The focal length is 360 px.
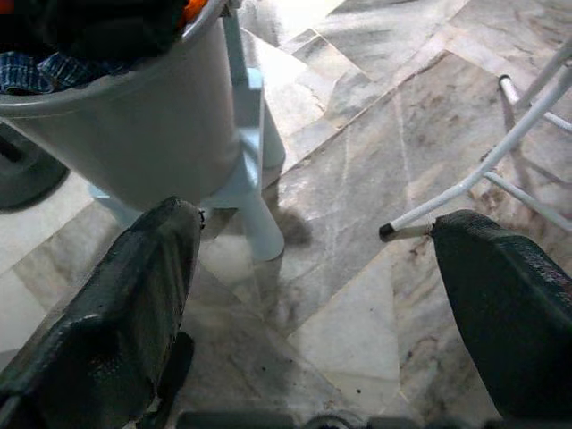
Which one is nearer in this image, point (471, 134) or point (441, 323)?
point (441, 323)

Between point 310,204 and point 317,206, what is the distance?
0.060 feet

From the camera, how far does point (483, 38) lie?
106.5cm

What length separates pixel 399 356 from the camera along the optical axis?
28.82 inches

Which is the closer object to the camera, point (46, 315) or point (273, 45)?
point (46, 315)

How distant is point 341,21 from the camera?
1123 mm

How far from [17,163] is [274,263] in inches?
28.87

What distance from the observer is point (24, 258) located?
2.853 feet

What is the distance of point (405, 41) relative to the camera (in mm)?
1075

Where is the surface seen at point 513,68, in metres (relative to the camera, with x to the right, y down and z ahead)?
(0.638, -0.403, 1.014)

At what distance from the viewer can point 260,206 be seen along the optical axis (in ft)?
2.147

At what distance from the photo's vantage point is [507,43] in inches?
41.51

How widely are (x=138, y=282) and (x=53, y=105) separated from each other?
0.287m

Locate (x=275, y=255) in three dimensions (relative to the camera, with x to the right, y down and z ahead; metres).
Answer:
(-0.022, 0.095, 0.809)

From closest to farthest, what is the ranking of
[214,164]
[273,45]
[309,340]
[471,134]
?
[214,164]
[309,340]
[471,134]
[273,45]

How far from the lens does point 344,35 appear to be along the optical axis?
109.7 cm

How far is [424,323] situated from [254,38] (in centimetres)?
92.8

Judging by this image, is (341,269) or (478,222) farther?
(341,269)

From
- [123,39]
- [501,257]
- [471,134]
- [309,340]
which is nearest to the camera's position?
[501,257]

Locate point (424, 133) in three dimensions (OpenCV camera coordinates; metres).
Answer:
(0.358, -0.204, 0.939)

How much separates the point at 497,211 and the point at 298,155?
489 millimetres

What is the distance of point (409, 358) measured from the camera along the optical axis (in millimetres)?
729

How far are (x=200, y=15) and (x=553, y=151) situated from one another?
942mm
